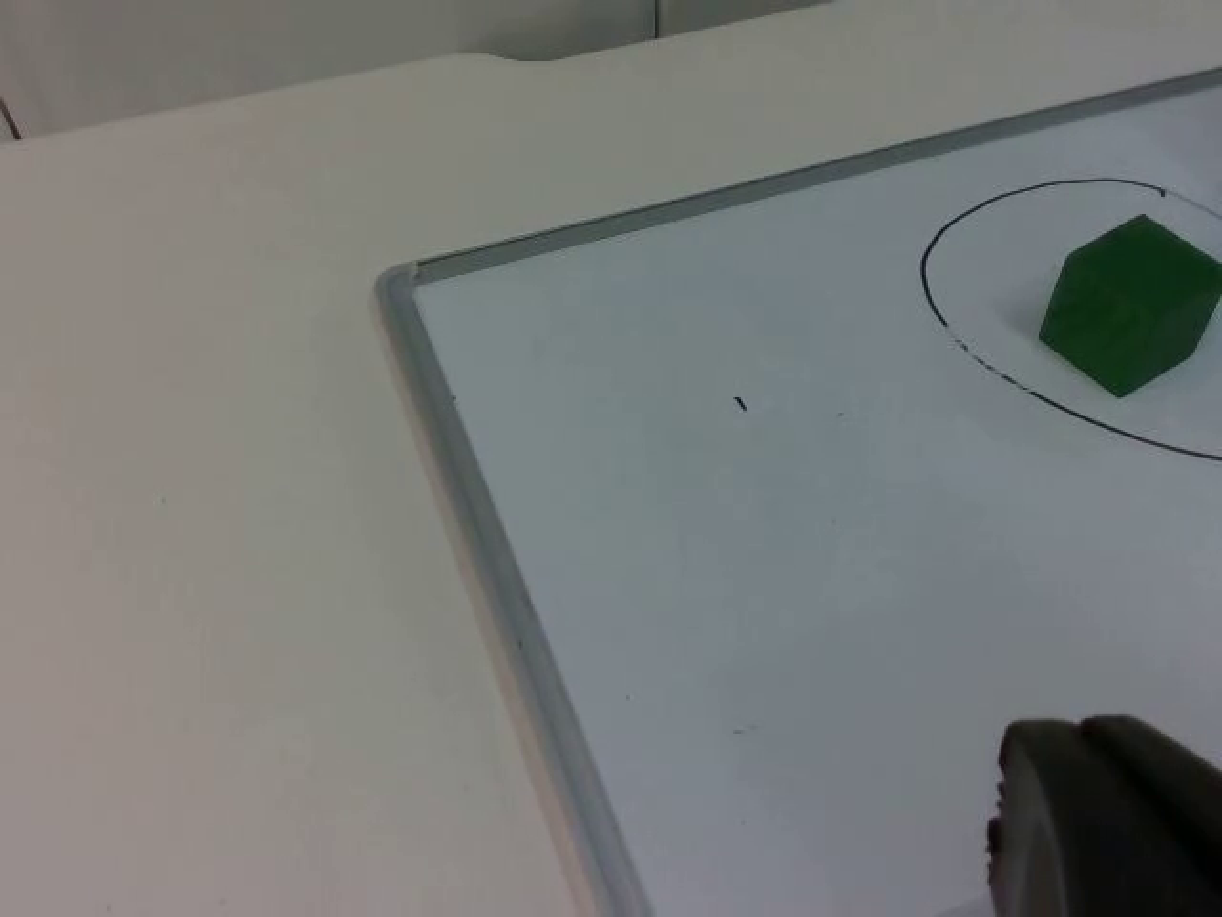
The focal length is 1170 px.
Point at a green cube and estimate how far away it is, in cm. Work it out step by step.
Pixel: (1135, 297)
Edges: (1086, 373), (1175, 236)
Size in the image = √((1175 − 1086)² + (373 − 236)²) = 163 px
True size ≈ 6.9 cm
Depth = focal length × true size / size in the image = 1170 × 6.9 / 163 = 49.5 cm
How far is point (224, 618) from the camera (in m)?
0.46
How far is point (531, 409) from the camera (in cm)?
52.9
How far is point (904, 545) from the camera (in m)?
0.47
